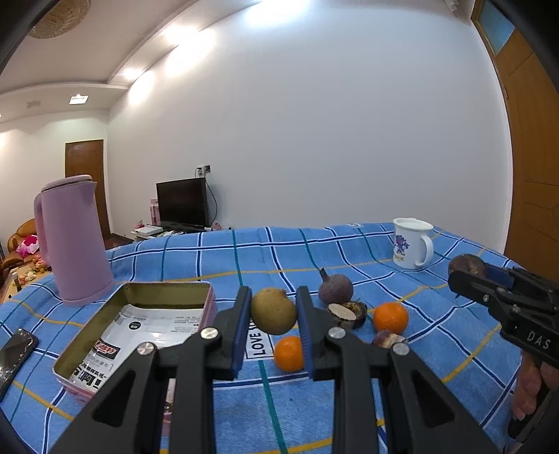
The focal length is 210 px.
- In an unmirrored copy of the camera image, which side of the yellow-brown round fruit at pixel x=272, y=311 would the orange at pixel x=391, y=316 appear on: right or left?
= right
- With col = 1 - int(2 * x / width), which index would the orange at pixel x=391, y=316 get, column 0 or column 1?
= column 0
